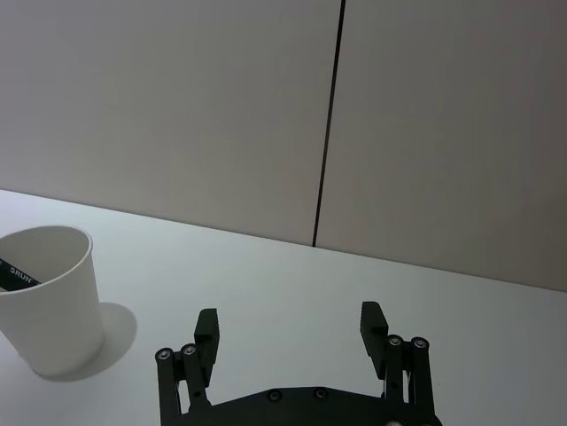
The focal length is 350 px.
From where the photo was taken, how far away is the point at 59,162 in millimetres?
581

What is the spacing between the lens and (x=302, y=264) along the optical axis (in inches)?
20.13

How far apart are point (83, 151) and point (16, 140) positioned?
12.4 cm

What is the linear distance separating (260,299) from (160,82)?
324 millimetres

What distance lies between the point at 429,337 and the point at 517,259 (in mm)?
188

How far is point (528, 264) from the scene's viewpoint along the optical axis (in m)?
0.485

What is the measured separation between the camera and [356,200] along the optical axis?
49.9cm

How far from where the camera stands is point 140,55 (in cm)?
46.6

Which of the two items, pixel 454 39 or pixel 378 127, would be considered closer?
pixel 454 39

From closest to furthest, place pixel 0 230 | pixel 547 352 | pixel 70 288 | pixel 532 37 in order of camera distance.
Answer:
1. pixel 70 288
2. pixel 532 37
3. pixel 547 352
4. pixel 0 230

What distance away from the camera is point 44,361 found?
0.318 meters

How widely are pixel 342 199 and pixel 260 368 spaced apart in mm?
254

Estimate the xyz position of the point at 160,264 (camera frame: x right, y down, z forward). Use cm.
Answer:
(-17.6, 7.2, 49.2)

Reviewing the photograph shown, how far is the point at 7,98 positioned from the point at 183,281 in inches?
16.16

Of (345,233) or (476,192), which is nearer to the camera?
(476,192)

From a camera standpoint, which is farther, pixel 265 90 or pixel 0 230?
pixel 0 230

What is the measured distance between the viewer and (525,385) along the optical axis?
376mm

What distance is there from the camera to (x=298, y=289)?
469mm

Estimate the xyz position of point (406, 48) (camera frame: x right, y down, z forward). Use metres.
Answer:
(0.138, -0.188, 0.395)

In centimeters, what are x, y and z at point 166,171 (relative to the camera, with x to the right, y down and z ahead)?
(-18.6, -6.5, 54.6)

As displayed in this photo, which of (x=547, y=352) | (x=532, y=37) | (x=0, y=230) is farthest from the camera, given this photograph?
(x=0, y=230)

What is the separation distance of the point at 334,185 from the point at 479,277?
0.849 feet

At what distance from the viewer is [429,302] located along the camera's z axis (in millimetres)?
466
